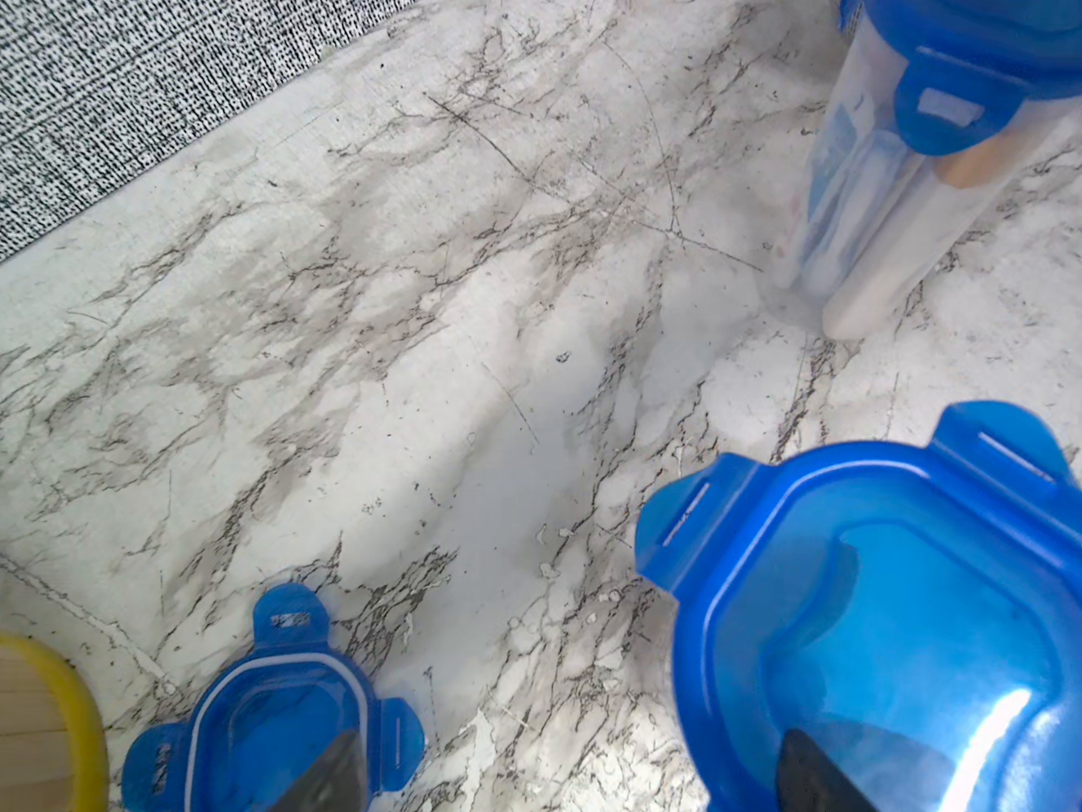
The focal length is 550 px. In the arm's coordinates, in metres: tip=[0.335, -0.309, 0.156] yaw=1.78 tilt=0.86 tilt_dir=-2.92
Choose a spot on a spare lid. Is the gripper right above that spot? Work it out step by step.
Spare lid: at (271, 714)
Spot straight below the gripper: (565, 718)
Offset right in the image ≈ -0.122 m
Offset up in the image ≈ 0.002 m
Image right, in the arm's axes = (cos(yaw), sin(yaw)) = (cos(1.78), sin(1.78)) = (-0.208, 0.978)
Image up, in the arm's axes = (-sin(yaw), cos(yaw)) = (-0.978, -0.208)
Move = offset right × image right + offset up × image up = -0.122 × (-0.208, 0.978) + 0.002 × (-0.978, -0.208) = (0.023, -0.120) m
Target = tip + move = (0.335, -0.309) + (0.023, -0.120) = (0.358, -0.429) m
Length of the move = √(0.023² + (-0.120)²) = 0.122 m
Lined up (within 0.02 m)? 0.122 ≥ 0.02, so no
